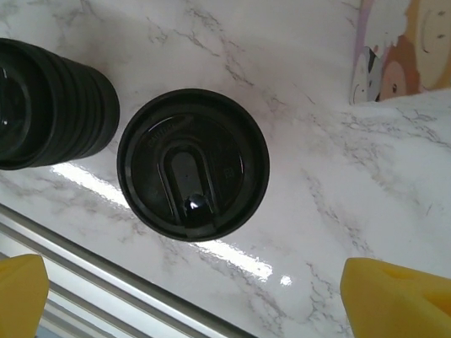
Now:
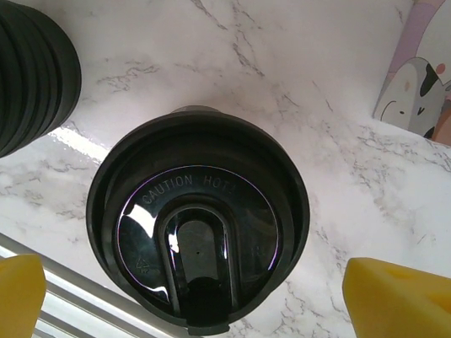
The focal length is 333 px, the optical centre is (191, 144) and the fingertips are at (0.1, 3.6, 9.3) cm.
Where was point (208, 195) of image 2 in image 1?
[189, 133]
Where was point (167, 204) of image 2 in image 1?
[163, 143]
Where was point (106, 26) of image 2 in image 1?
[134, 68]
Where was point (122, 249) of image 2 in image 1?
[138, 182]
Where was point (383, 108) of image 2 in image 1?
[353, 93]
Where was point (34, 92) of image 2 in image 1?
[85, 107]
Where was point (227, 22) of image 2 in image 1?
[218, 51]
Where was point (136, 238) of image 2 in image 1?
[147, 171]
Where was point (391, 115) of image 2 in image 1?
[358, 95]
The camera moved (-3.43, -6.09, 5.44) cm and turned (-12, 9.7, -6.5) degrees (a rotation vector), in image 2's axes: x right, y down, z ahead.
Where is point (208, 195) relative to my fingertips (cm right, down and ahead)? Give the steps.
Match in image 1: (189, 133)
Lens distortion: small
Corrected for the turn = (189, 133) rotated by (12, -9.7, 6.5) degrees = (136, 57)
Shift in y = 57 - 195 = -138 px
Pixels from centre = 57 - 144 = -87 px
Depth = (focal length · move down - pixels from centre · move ahead) / shift = (333 · (-6.09) - (-87) · 5.44) / (-138) = (-2027.97 - (-473.28)) / (-138) = -1554.69 / (-138) = 11.3 cm
Right of the camera = (x - centre x) · depth / focal length = (208 - 191) · 11.3 / 333 = 0.6 cm
Down from the camera = (y - centre y) · depth / focal length = (195 - 144) · 11.3 / 333 = 1.7 cm
Offset = (right, down, depth) - fingertips = (0.6, 1.7, 11.3) - (0.1, 3.6, 9.3) = (0.5, -1.9, 2.0) cm
Would closing now pinch that exact spot? no
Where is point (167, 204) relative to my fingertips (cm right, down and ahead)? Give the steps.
Match in image 1: (163, 143)
Lens distortion: small
Corrected for the turn = (163, 143) rotated by (12, -9.7, 6.5) degrees = (108, 64)
Shift in y = 64 - 204 = -140 px
Pixels from centre = 64 - 144 = -80 px
Depth = (focal length · move down - pixels from centre · move ahead) / shift = (333 · (-6.09) - (-80) · 5.44) / (-140) = (-2027.97 - (-435.2)) / (-140) = -1592.77 / (-140) = 11.4 cm
Right of the camera = (x - centre x) · depth / focal length = (167 - 191) · 11.4 / 333 = -0.8 cm
Down from the camera = (y - centre y) · depth / focal length = (204 - 144) · 11.4 / 333 = 2.1 cm
Offset = (right, down, depth) - fingertips = (-0.8, 2.1, 11.4) - (0.1, 3.6, 9.3) = (-0.9, -1.5, 2.1) cm
Would closing now pinch that exact spot? no
